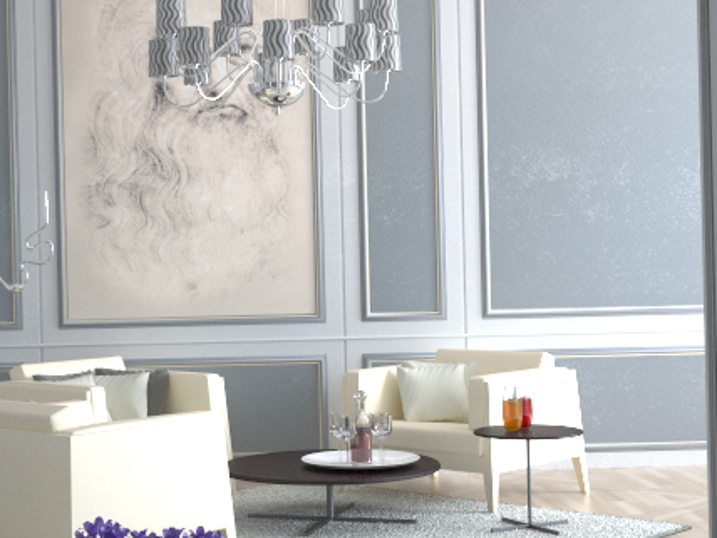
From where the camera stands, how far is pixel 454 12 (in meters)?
7.26

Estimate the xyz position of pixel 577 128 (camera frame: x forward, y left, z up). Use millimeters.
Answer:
(7322, -1059, 686)

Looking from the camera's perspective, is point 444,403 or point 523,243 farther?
point 523,243

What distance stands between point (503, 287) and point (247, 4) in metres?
2.46

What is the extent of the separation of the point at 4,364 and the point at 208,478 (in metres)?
2.47

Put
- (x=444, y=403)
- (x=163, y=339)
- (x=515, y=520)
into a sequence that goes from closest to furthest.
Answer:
(x=515, y=520), (x=444, y=403), (x=163, y=339)

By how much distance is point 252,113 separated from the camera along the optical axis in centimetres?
718

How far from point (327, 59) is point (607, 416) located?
7.24ft

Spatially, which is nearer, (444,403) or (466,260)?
(444,403)

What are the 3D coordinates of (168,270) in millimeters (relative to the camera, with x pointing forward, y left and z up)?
(7152, 922, -8)

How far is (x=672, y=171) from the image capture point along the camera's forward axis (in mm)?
7364

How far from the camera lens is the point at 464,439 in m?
6.16

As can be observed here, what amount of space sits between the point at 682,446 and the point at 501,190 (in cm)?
153

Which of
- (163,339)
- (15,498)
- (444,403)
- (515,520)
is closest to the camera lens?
(15,498)

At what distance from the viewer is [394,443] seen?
252 inches

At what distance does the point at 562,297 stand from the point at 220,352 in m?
1.68

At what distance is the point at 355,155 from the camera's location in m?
7.22

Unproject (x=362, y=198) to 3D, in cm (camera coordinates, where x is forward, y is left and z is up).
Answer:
(722, -2, 34)

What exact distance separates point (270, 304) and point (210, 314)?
30 cm

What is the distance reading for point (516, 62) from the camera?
729 cm

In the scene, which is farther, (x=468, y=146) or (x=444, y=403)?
(x=468, y=146)

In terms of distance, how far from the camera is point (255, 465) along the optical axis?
5.94m

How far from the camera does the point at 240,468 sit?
5.85 meters
